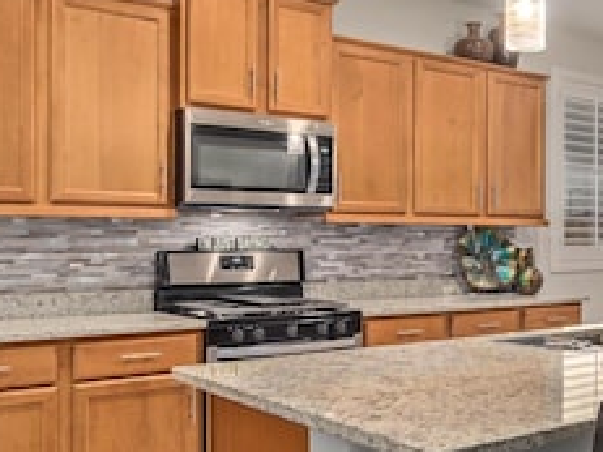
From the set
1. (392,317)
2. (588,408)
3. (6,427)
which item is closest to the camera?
(588,408)

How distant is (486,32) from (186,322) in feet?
8.54

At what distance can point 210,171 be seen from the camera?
12.6ft

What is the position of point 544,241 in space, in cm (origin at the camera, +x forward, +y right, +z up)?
(537, 159, -10)

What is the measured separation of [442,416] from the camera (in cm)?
162

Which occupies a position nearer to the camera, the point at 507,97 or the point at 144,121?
the point at 144,121

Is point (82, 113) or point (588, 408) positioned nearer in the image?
point (588, 408)

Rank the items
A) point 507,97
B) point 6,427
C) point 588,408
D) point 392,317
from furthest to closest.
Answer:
point 507,97 → point 392,317 → point 6,427 → point 588,408

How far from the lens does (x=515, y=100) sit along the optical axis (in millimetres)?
4874

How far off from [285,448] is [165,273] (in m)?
2.26

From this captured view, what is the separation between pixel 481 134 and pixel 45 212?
2322 millimetres

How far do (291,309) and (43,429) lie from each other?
41.8 inches

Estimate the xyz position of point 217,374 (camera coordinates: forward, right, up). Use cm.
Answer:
(206, -18, -34)

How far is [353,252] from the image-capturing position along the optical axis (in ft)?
15.3

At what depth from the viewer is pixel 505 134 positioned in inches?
190

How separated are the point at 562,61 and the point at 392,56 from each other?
5.27ft

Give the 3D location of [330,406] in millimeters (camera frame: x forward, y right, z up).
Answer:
(1712, 65, -357)

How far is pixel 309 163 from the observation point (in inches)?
160

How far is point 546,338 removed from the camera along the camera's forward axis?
276 centimetres

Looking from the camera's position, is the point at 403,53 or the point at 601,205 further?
the point at 601,205

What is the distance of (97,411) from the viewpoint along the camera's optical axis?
341 cm

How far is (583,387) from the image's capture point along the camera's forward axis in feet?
6.14

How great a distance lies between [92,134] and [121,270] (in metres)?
0.67
